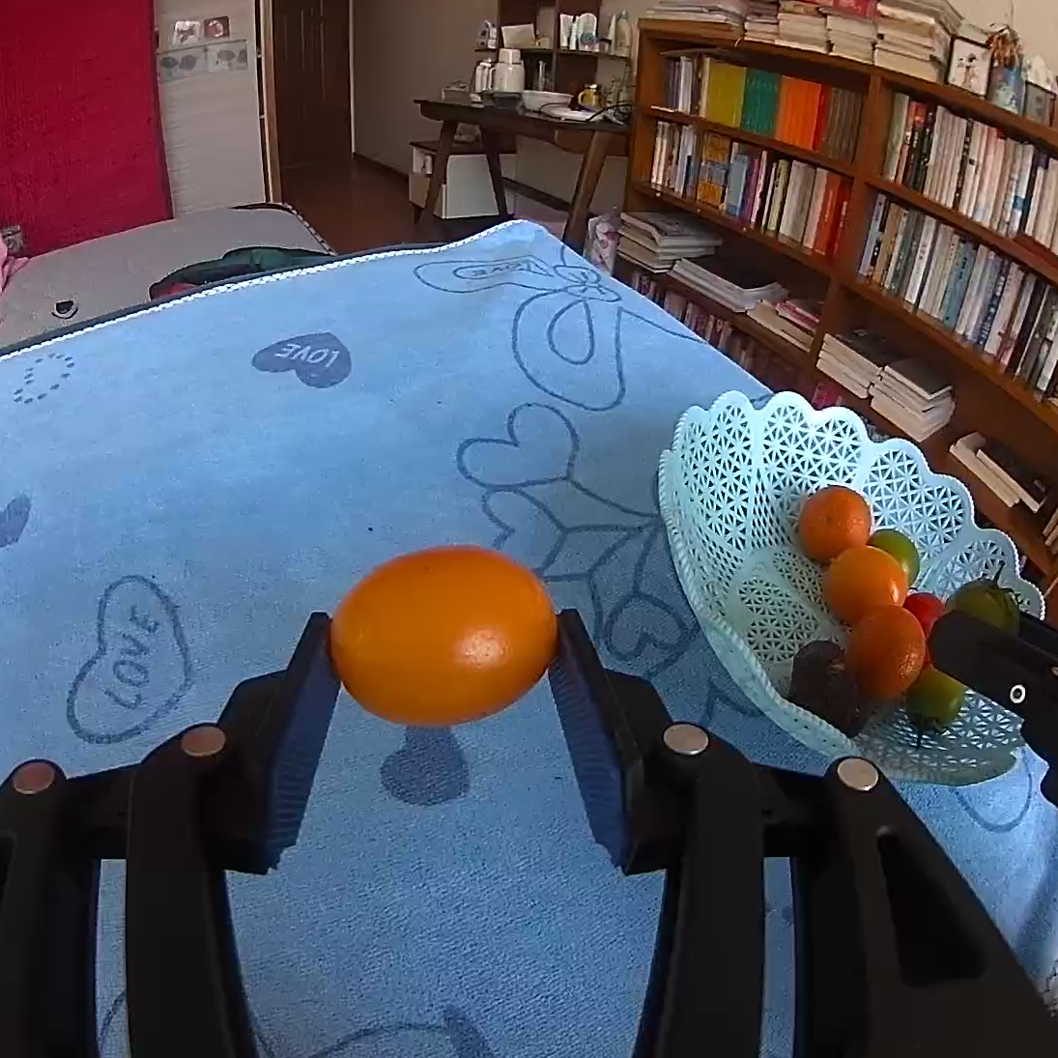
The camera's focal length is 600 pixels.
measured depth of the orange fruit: 10.2 cm
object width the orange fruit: 4.3 cm
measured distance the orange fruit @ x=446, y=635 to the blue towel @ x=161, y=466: 25.6 cm
